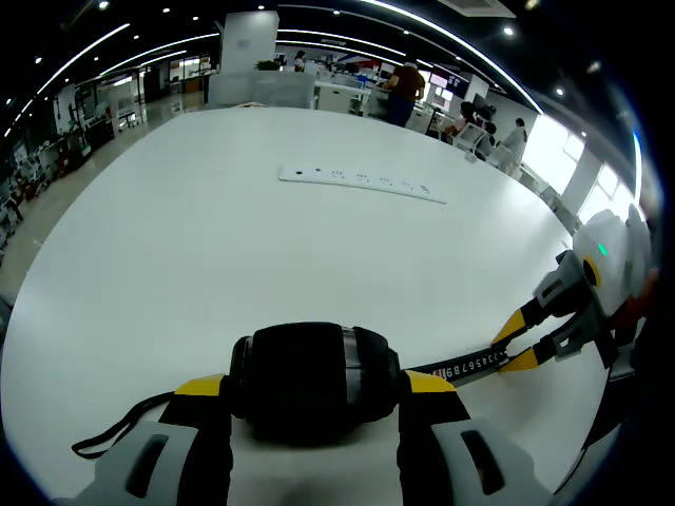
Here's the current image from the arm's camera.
Between the surface at x=469, y=135 and the surface at x=158, y=172, what's the distance, in mm? Reply in plain English.
=> ~3392 mm
I want to know how far the surface at x=373, y=215 is from the camera. [mm] Reply in plain English.
=> Depth: 284 mm.
What is the depth value of the surface at x=323, y=295, in mm? Reply in plain English.
=> It's 193 mm away.
At what distance from the camera does the surface at x=358, y=319 appear, in mm? Reply in plain English.
=> Estimated at 183 mm.
